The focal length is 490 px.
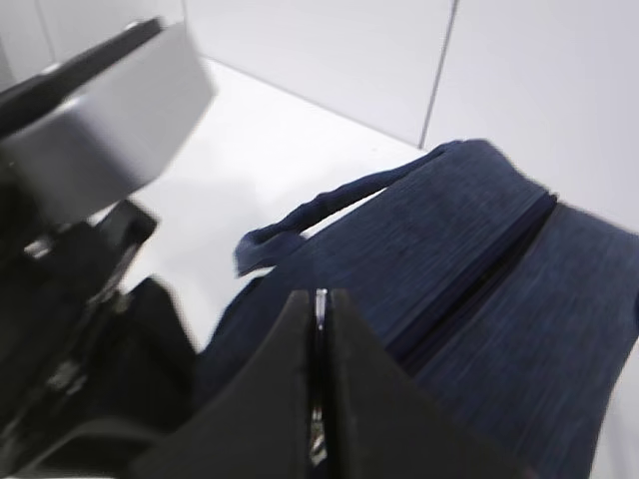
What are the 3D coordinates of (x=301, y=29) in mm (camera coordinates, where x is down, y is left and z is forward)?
(-239, 26, 613)

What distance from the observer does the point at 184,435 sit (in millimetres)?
64

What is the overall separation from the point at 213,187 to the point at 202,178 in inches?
0.83

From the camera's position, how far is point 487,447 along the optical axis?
6.1cm

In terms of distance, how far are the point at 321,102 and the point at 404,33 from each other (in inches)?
6.31

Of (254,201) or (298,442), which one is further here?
(254,201)

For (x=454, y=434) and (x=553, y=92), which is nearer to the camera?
(x=454, y=434)

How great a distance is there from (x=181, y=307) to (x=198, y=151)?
0.227 m

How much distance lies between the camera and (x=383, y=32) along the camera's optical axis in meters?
0.546

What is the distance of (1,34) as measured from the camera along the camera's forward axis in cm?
100.9

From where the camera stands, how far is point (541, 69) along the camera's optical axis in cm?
46.8

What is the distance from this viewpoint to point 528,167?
529 millimetres

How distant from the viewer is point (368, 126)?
626 mm

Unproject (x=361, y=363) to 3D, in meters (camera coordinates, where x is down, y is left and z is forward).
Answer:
(0.024, -0.007, 0.084)

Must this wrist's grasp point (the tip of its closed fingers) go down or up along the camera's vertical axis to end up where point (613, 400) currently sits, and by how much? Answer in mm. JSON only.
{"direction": "down", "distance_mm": 107}

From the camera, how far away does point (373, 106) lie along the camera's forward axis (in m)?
0.609

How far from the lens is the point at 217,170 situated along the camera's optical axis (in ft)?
1.798

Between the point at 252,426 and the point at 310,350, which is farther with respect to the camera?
the point at 310,350

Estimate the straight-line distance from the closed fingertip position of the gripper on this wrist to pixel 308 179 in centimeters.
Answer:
42.6

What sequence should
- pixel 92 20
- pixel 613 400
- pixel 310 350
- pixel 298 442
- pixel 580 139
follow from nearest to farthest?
pixel 298 442 < pixel 310 350 < pixel 613 400 < pixel 580 139 < pixel 92 20

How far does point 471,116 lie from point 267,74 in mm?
301

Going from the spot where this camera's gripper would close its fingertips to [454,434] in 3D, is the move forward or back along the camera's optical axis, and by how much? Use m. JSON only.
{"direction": "back", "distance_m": 0.057}

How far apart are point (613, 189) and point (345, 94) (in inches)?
12.57

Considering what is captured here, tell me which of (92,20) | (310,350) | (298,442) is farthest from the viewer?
(92,20)

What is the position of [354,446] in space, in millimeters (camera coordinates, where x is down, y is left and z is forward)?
(28, -4, 61)

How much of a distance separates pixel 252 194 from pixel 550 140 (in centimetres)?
31.1

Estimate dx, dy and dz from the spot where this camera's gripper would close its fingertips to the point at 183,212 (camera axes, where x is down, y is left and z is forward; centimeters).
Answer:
(-3.5, 13.9, 37.4)
